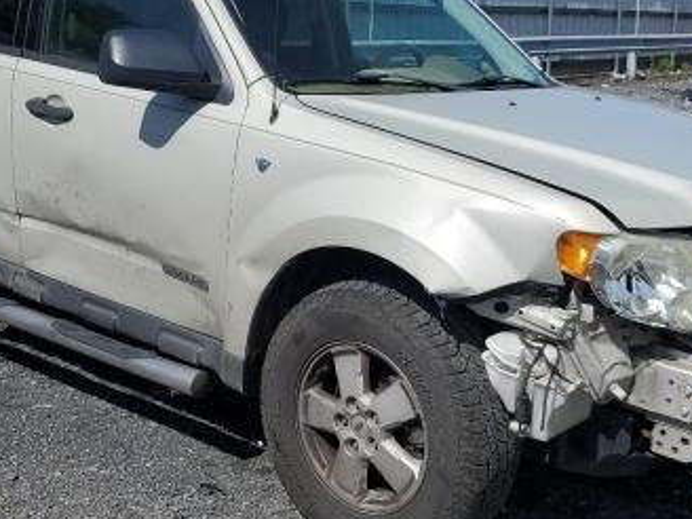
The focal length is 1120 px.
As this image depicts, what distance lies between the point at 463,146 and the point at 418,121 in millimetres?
281

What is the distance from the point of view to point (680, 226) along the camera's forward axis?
3.12 meters

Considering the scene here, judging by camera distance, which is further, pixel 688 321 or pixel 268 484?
pixel 268 484

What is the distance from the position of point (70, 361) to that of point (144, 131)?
1.65 meters

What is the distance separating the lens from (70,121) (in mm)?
4291

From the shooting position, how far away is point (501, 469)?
3.19m

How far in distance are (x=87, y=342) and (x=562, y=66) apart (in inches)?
741

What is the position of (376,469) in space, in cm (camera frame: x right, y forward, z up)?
(10, 350, -66)

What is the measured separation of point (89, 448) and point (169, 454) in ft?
1.04

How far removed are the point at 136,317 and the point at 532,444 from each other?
1577 mm

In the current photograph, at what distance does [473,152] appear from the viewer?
3377mm

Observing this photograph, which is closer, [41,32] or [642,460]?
[642,460]

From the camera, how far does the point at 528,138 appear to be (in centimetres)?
354

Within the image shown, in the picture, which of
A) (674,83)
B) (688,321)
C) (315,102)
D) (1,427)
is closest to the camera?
(688,321)

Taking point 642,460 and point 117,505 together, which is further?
point 117,505

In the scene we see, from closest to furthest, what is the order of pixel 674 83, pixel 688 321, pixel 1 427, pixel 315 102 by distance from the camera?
pixel 688 321, pixel 315 102, pixel 1 427, pixel 674 83

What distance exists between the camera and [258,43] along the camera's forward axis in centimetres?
396

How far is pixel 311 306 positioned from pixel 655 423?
109 centimetres

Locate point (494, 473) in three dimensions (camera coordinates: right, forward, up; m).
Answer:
(0.42, 3.19, -0.61)

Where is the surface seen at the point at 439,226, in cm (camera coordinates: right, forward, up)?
(27, 318, 9)

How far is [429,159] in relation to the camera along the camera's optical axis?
3332 mm

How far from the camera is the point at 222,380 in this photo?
3904mm

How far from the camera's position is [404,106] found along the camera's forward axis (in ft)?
12.6
